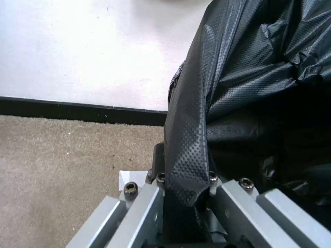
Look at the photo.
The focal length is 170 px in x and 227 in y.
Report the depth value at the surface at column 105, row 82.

53.5 cm.

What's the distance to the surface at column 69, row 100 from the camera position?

54.7 cm.

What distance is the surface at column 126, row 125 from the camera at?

61.9 cm.

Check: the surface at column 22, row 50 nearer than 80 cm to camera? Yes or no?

Yes.

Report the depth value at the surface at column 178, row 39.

49.9 cm.

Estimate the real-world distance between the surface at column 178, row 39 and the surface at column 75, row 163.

40.8 cm.

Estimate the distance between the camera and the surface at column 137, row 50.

49.8 cm.

